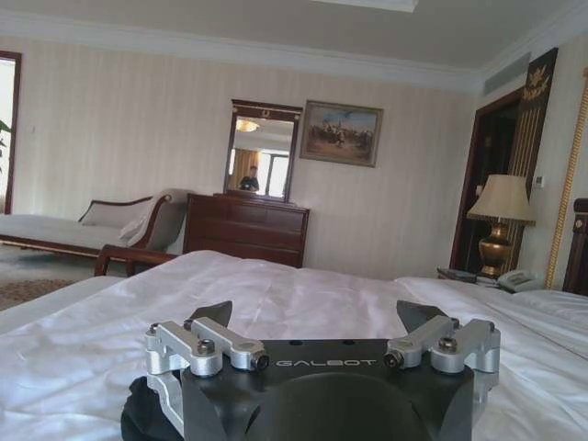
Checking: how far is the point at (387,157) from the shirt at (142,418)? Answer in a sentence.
It comes to 3.62 m.

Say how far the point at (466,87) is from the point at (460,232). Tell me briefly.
~1.49 m

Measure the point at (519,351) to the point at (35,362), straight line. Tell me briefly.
About 1.12 m.

